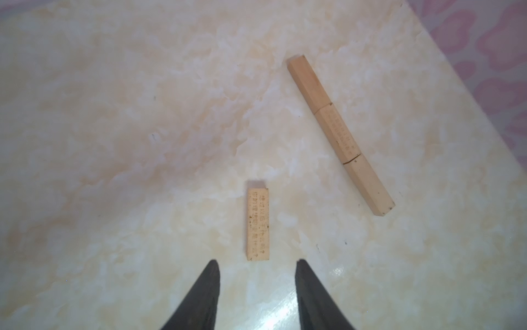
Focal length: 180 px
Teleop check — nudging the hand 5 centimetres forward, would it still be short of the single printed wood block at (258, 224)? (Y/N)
Y
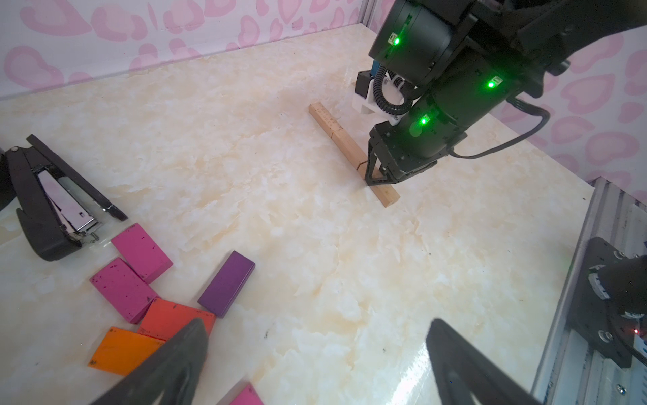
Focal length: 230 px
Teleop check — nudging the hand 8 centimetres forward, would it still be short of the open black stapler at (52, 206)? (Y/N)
Y
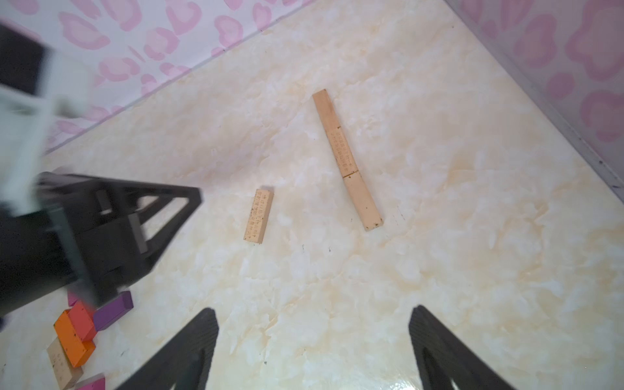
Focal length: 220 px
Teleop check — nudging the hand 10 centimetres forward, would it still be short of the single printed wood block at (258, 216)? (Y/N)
Y
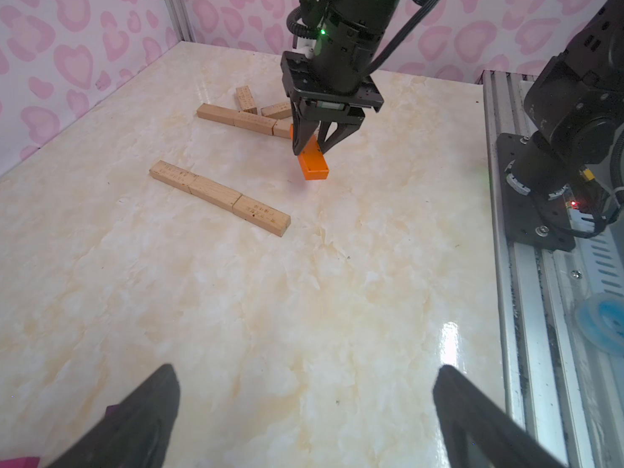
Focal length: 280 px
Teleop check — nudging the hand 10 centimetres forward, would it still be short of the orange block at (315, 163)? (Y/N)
Y
